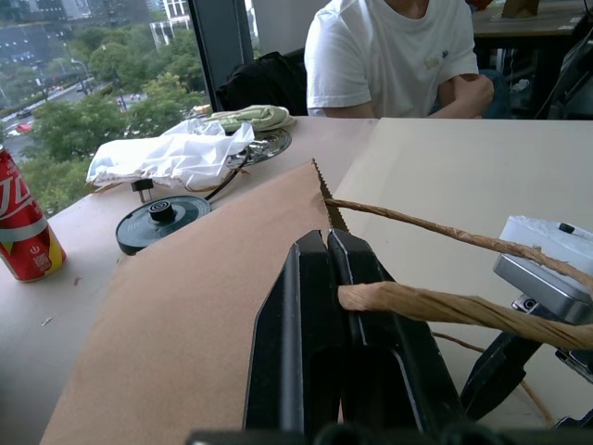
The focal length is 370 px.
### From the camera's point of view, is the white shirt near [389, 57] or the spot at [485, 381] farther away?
The white shirt near [389, 57]

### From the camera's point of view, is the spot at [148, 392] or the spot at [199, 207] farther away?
The spot at [199, 207]

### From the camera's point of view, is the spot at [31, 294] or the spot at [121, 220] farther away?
The spot at [121, 220]

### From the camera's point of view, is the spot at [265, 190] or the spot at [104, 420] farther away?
The spot at [265, 190]

